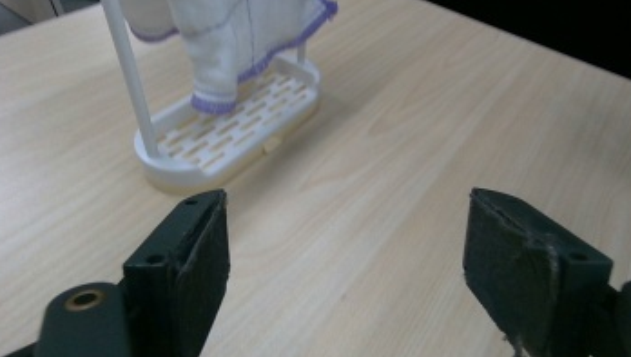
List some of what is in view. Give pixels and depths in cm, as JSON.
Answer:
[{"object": "cloth", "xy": [245, 24], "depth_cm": 21.0}, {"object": "rack", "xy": [232, 133], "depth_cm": 29.5}]

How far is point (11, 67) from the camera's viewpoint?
0.345 m

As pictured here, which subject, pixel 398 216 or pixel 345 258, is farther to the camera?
pixel 398 216

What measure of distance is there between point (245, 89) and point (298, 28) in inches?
3.60

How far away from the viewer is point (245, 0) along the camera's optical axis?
0.677 ft

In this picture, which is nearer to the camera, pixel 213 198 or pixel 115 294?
pixel 115 294

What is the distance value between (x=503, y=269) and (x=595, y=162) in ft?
1.048

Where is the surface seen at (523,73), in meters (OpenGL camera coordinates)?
(0.220, 0.111, -0.416)

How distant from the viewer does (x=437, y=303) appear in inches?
9.08

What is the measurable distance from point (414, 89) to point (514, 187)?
0.438 feet

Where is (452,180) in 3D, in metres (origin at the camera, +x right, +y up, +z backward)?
(0.105, -0.001, -0.300)

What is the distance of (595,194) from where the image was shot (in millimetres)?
304

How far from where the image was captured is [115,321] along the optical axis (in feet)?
0.190

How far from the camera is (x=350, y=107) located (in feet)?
1.148

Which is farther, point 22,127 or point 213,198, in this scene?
point 22,127

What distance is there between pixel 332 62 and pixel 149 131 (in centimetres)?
21.7

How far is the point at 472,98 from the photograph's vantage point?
0.378m

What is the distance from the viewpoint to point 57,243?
0.233 meters
